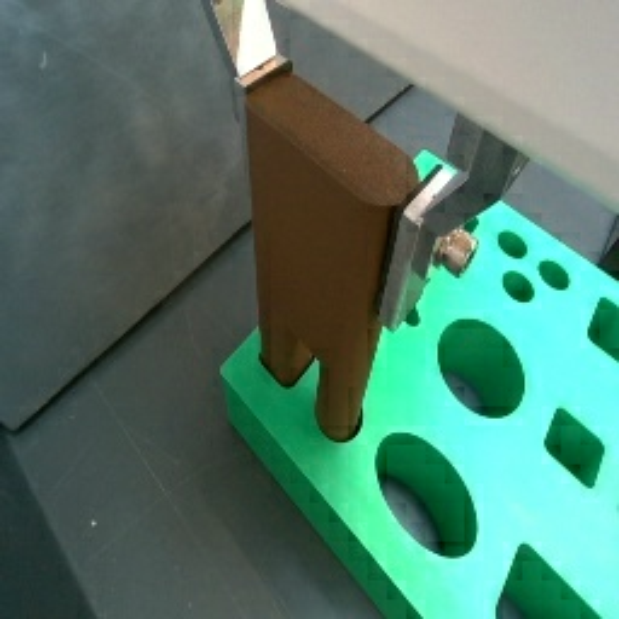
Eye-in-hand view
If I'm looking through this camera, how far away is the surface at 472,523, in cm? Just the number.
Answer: 19.0
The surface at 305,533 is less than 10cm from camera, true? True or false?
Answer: false
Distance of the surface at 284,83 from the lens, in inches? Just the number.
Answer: 5.4
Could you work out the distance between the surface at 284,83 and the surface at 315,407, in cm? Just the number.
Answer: 12.2
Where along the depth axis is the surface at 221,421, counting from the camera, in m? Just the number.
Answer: 0.257
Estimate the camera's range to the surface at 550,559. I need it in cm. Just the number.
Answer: 18.0
